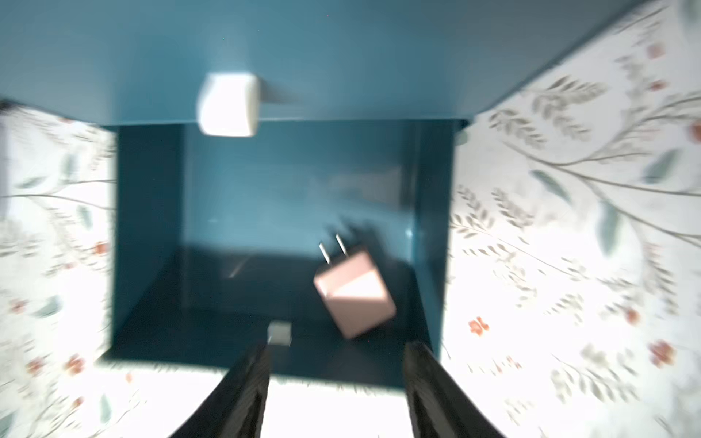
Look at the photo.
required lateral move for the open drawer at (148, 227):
Left
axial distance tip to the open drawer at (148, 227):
3 in
